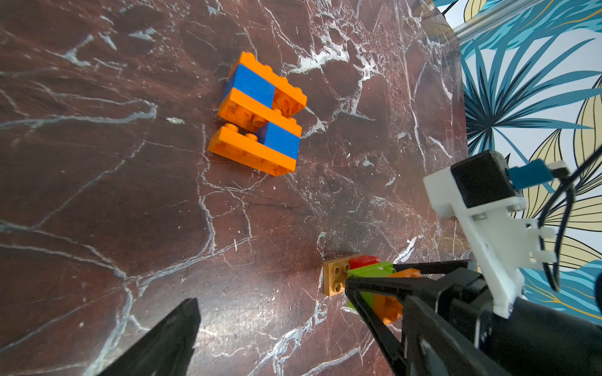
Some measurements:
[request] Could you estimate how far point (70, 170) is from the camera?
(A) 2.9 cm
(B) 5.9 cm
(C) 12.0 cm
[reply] (C) 12.0 cm
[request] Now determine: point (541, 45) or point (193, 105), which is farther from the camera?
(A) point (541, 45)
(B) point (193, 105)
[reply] (A) point (541, 45)
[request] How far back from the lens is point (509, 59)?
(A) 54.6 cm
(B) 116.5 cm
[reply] (A) 54.6 cm
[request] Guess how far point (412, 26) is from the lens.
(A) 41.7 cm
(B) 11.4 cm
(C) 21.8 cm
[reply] (A) 41.7 cm
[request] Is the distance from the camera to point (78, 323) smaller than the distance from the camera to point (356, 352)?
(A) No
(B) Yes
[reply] (B) Yes
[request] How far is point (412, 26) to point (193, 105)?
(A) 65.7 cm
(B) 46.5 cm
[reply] (B) 46.5 cm
